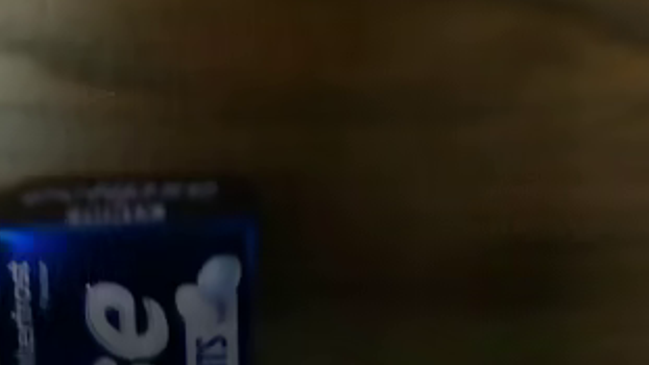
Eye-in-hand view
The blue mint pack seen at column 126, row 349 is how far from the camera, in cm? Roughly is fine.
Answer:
9cm.
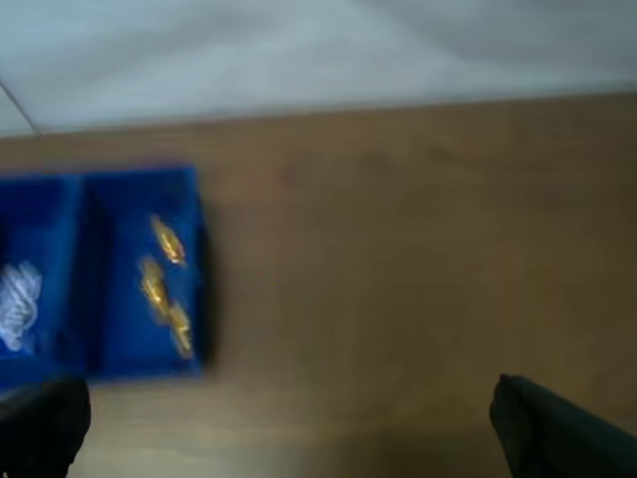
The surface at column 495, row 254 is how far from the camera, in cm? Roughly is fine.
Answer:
42cm.
